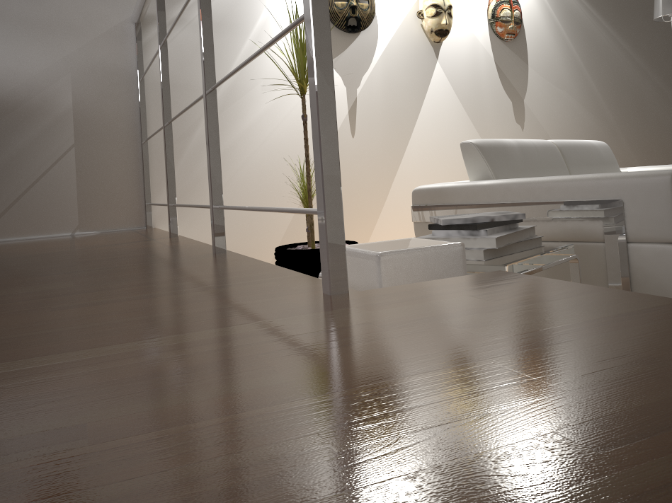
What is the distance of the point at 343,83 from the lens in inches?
132

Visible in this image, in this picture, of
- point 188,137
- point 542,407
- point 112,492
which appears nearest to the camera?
point 112,492

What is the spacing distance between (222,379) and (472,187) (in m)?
1.72

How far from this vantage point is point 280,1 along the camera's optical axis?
316 centimetres

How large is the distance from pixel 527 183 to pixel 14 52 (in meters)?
2.29

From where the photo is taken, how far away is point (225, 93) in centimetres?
309

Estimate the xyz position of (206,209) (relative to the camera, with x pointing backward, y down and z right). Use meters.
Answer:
(-3.11, -0.21, -0.65)

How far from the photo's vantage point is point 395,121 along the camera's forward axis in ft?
11.4

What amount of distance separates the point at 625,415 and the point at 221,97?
2920mm

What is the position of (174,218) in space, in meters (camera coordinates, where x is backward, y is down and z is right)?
(-2.28, -0.12, -0.59)

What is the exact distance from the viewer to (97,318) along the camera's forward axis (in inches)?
33.6

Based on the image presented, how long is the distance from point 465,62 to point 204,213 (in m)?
1.81

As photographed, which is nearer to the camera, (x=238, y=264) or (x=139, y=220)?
(x=238, y=264)

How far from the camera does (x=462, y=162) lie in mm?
3685

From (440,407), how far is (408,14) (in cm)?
339

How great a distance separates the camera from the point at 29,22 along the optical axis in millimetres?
2712

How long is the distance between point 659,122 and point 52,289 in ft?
14.3

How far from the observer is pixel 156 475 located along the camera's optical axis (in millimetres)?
376

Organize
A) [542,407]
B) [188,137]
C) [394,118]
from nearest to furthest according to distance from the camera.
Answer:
[542,407]
[188,137]
[394,118]

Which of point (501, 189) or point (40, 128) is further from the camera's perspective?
point (40, 128)

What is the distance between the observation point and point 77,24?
9.16 ft

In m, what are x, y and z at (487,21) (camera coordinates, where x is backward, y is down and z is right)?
(-3.69, -1.42, 0.94)

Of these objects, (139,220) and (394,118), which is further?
(394,118)
